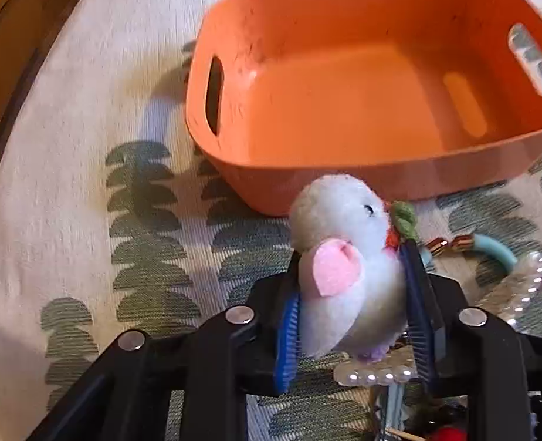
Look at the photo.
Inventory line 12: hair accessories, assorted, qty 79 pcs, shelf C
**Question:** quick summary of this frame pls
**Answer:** A black gripper is holding a small white plush animal in front of an orange bin, with a few small colorful items off to the right on a patterned surface.

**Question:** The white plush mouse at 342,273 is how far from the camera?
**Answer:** 9.3 cm

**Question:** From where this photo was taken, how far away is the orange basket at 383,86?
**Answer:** 22.2 cm

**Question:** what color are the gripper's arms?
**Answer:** They're mostly black.

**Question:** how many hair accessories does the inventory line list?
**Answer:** 79 pcs

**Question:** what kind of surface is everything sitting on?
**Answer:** A light surface with a dark grey-green leaf-like pattern, possibly a tablecloth.

